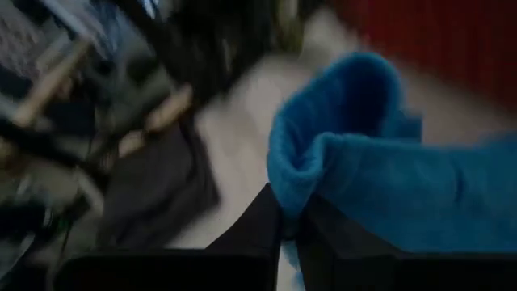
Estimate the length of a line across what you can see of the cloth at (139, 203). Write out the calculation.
Real size: about 23.6 cm
Edge pixels: (99, 229), (208, 160)
Size in pixels = sqrt((208 - 99)^2 + (229 - 160)^2) = 129 px
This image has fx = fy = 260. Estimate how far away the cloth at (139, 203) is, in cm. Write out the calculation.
Depth = focal length * real size / size in pixels = 260 * 23.6 / 129 = 47.6 cm
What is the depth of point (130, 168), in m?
0.616
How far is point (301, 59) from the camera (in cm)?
57.7
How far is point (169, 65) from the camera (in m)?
0.585
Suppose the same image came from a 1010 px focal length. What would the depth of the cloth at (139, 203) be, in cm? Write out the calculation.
Depth = focal length * real size / size in pixels = 1010 * 23.6 / 129 = 184.8 cm
